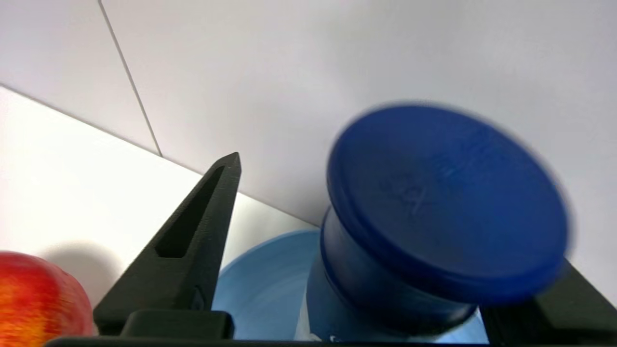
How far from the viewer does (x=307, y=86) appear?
179mm

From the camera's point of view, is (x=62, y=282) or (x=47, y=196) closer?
(x=62, y=282)

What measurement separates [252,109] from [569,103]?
0.554 feet

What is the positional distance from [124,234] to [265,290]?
0.424ft

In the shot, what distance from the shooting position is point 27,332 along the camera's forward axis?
16.1 centimetres

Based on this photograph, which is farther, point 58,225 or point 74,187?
point 74,187

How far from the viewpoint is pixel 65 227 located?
0.829ft

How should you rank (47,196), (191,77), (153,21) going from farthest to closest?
(47,196) > (191,77) > (153,21)

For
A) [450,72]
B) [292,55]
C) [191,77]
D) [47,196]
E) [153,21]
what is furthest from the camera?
[47,196]

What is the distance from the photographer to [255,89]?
197mm

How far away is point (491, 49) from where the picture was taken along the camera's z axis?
0.128 meters

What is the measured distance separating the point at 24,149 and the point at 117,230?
0.144 m

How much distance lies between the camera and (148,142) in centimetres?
30.3

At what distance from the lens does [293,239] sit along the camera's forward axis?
0.779ft

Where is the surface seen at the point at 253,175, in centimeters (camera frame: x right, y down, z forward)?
(-4.9, 0.0, 26.7)

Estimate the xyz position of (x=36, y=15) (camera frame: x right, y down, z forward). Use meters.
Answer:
(-0.209, -0.122, 0.236)

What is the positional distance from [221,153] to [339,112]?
0.406 ft

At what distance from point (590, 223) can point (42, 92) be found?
47.3 centimetres

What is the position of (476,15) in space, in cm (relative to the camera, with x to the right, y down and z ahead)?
(6.5, -6.3, 12.2)

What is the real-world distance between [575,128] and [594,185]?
0.036m

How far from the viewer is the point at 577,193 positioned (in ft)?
0.513

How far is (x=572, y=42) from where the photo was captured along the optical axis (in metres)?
0.114

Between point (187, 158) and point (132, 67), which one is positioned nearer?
point (132, 67)
